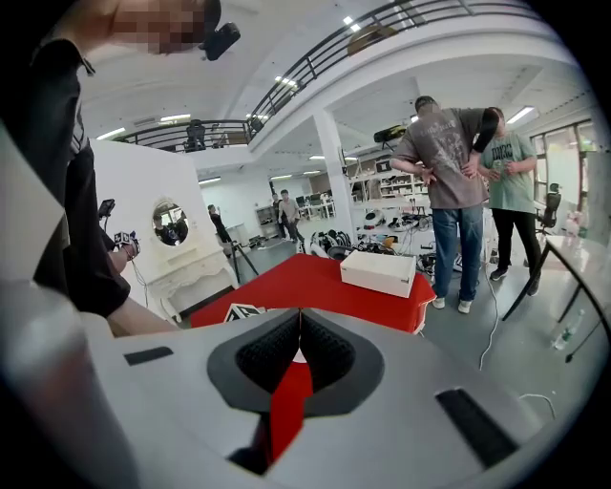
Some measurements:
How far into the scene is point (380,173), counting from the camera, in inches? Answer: It's 72.5 in away.
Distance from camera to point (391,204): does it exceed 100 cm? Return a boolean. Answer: True
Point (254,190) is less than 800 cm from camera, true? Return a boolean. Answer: True
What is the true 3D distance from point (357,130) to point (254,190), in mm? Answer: approx 3842 mm
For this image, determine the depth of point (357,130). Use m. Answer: Close to 3.403 m.
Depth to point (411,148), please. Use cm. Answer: It's about 75.8 cm away.
